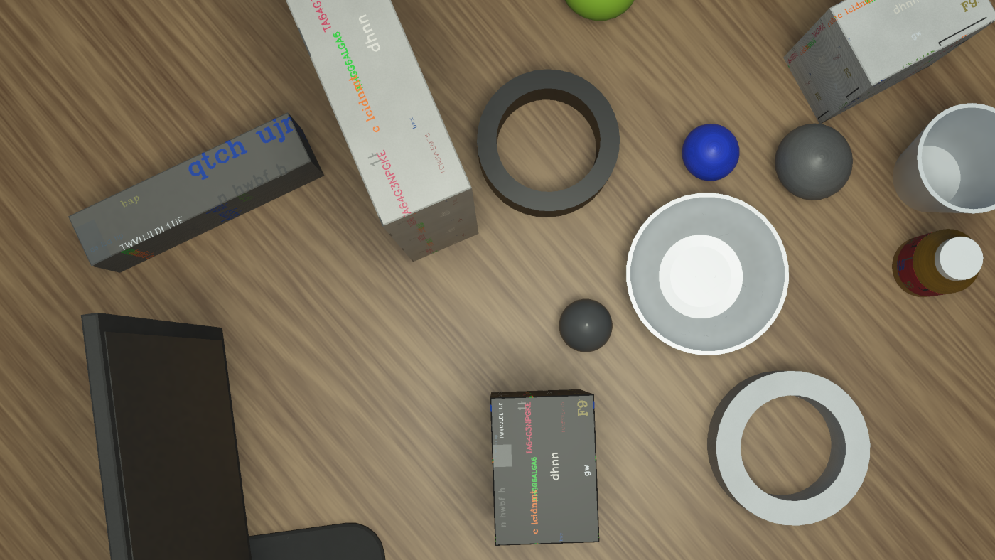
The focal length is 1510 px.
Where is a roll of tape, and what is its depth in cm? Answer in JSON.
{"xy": [837, 470], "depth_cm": 109.8}
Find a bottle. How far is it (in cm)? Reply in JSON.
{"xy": [937, 263], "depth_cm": 105.5}
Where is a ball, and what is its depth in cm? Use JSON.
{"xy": [710, 152], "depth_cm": 110.6}
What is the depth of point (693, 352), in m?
1.099
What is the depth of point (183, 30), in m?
1.153
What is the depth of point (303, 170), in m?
1.088
